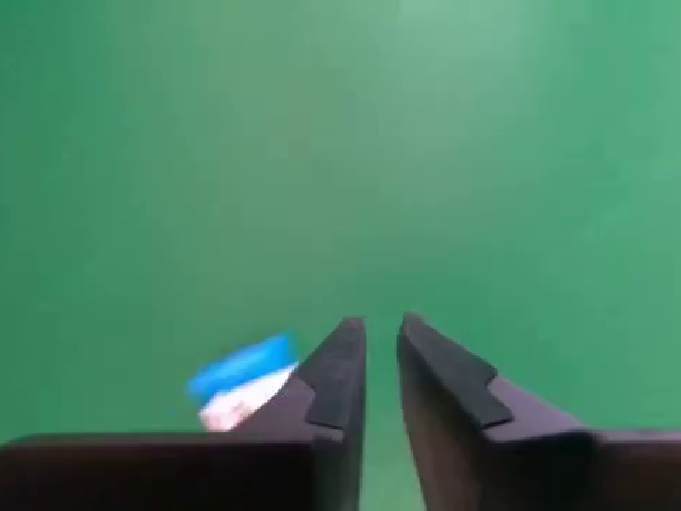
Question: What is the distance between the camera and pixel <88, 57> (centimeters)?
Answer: About 17.6 cm

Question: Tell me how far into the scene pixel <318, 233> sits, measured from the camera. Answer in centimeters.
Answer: About 16.0 cm

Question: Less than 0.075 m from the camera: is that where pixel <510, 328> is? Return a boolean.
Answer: False

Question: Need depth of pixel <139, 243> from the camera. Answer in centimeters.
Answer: About 16.9 cm

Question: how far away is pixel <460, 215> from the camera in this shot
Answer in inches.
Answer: About 6.0 in

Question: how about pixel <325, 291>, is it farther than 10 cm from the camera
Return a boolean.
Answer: True

